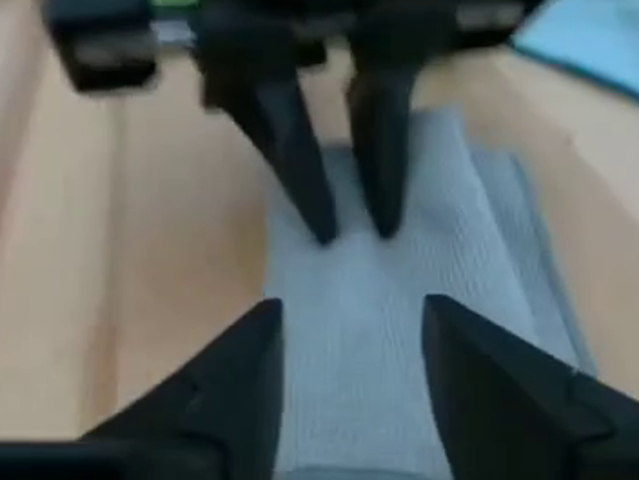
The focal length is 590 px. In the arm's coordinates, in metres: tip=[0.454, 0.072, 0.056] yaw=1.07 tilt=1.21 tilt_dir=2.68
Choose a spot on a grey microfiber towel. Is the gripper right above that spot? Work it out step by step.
Grey microfiber towel: pixel (362, 470)
Spot straight below the gripper: (357, 446)
Gap right in the picture ≈ 0.001 m
Gap up in the picture ≈ -0.006 m
Picture right, in the arm's axes = (cos(yaw), sin(yaw)) = (cos(1.07), sin(1.07)) = (0.480, 0.877)
Picture up, in the arm's axes = (-sin(yaw), cos(yaw)) = (-0.877, 0.480)
Move = gap right * picture right + gap up * picture up = 0.001 * (0.480, 0.877) + (-0.006) * (-0.877, 0.480) = (0.006, -0.002) m
Goal = tip + move = (0.454, 0.072) + (0.006, -0.002) = (0.460, 0.070) m
Length of the move = sqrt(0.006^2 + (-0.002)^2) = 0.006 m
Lined up (within 0.02 m)? 0.006 < 0.02, so yes
